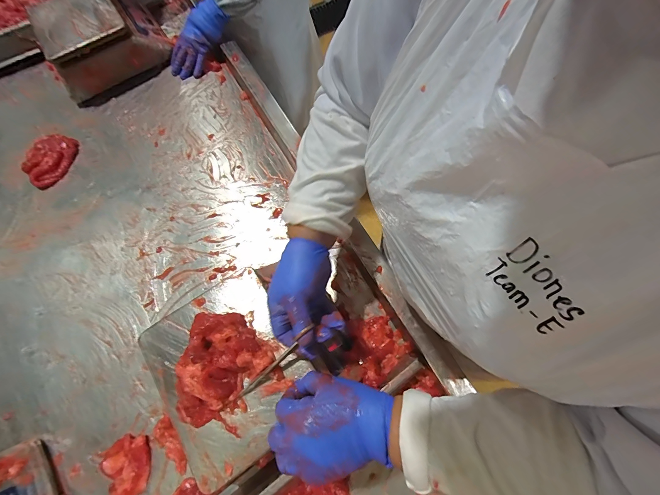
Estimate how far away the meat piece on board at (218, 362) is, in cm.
37.9
